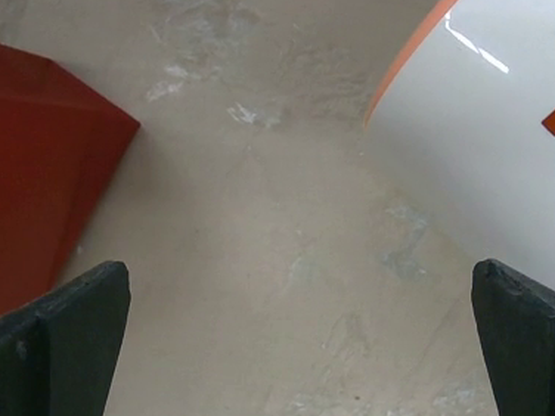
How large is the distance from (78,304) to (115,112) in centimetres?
38.1

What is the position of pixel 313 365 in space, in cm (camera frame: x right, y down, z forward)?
(2.8, 12.1, 44.7)

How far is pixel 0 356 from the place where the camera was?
0.09m

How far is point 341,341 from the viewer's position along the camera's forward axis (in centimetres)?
44.3

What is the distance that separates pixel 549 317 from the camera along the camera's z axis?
3.96 inches

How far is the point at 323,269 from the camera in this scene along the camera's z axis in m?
0.45

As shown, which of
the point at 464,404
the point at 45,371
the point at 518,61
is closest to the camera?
the point at 45,371

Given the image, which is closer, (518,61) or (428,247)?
(518,61)

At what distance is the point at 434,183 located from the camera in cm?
24.9

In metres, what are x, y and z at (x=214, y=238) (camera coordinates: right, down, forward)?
(-0.051, 0.025, 0.475)

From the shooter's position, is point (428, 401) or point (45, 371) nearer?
point (45, 371)

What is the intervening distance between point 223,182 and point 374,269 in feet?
0.46

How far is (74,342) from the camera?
0.379 feet

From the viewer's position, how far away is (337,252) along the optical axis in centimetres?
45.0

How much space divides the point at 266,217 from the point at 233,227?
28 millimetres

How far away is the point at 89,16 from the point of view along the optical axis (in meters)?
0.52

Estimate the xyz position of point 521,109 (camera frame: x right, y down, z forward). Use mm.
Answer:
(87, -35, 203)

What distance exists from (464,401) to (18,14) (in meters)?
0.51

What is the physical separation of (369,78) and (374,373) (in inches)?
9.01

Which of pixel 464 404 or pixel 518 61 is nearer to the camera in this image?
pixel 518 61

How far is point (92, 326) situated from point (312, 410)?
35.0cm

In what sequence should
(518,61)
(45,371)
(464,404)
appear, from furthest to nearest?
(464,404), (518,61), (45,371)

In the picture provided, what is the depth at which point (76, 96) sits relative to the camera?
45.3cm
